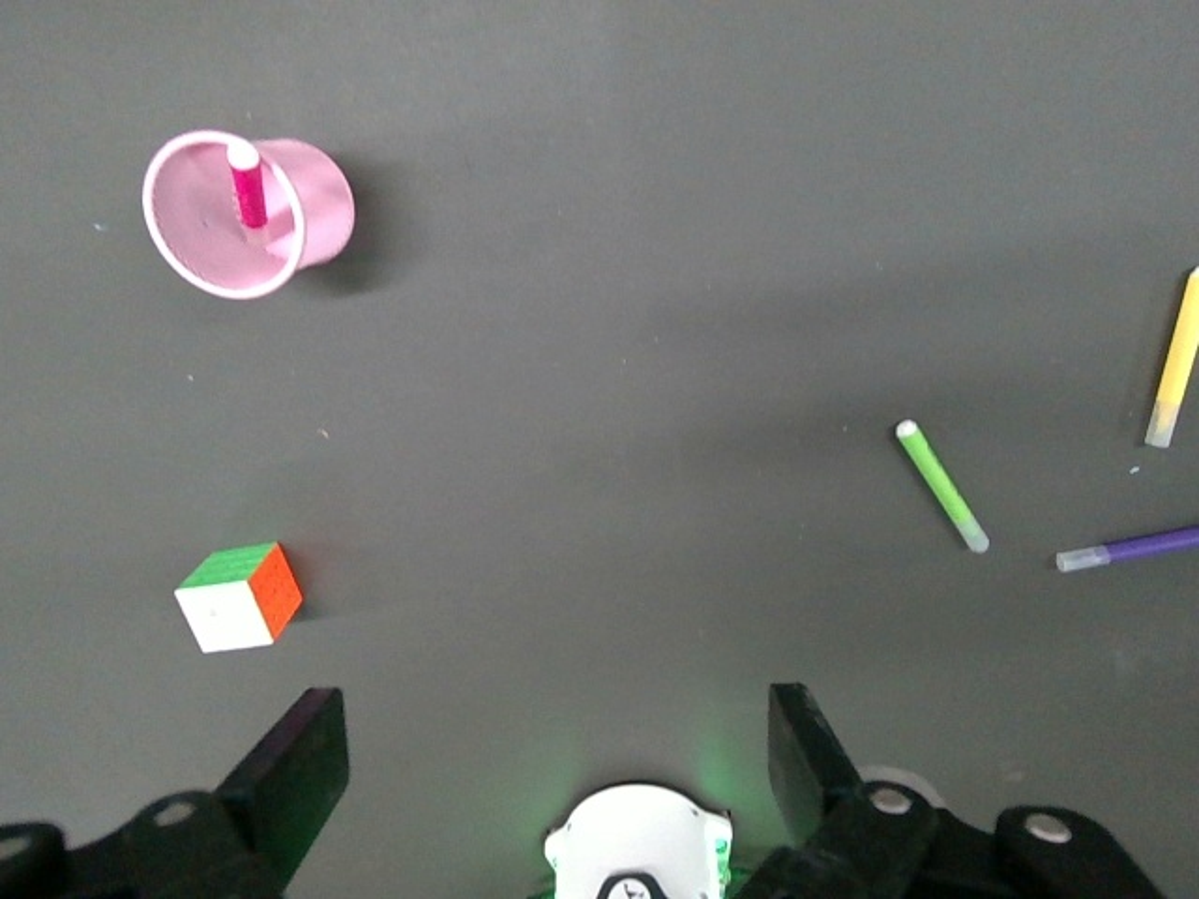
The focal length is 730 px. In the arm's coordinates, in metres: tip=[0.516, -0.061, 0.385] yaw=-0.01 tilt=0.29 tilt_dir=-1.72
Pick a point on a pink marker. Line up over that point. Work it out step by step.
Pink marker: pixel (244, 158)
Where the gripper would land: (610, 344)
Error right in the image ≈ -0.189 m
Error up in the image ≈ 0.128 m
Image right, in the arm's axes = (cos(yaw), sin(yaw)) = (cos(-0.01), sin(-0.01)) = (1.000, -0.010)
Image up, in the arm's axes = (-sin(yaw), cos(yaw)) = (0.010, 1.000)
Move = error right · image right + error up · image up = -0.189 · (1.000, -0.010) + 0.128 · (0.010, 1.000) = (-0.188, 0.130) m
Target = tip + move = (0.516, -0.061) + (-0.188, 0.130) = (0.328, 0.069) m
Length of the move = √((-0.188)² + 0.130²) = 0.229 m
Lined up before moving (within 0.02 m)? 0.229 ≥ 0.02, so no
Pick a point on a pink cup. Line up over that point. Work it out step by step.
Pink cup: pixel (190, 205)
Where the gripper would land: (610, 344)
Error right in the image ≈ -0.250 m
Error up in the image ≈ 0.104 m
Image right, in the arm's axes = (cos(yaw), sin(yaw)) = (cos(-0.01), sin(-0.01)) = (1.000, -0.010)
Image up, in the arm's axes = (-sin(yaw), cos(yaw)) = (0.010, 1.000)
Move = error right · image right + error up · image up = -0.250 · (1.000, -0.010) + 0.104 · (0.010, 1.000) = (-0.249, 0.106) m
Target = tip + move = (0.516, -0.061) + (-0.249, 0.106) = (0.267, 0.045) m
Length of the move = √((-0.249)² + 0.106²) = 0.271 m
Lined up before moving (within 0.02 m)? 0.271 ≥ 0.02, so no
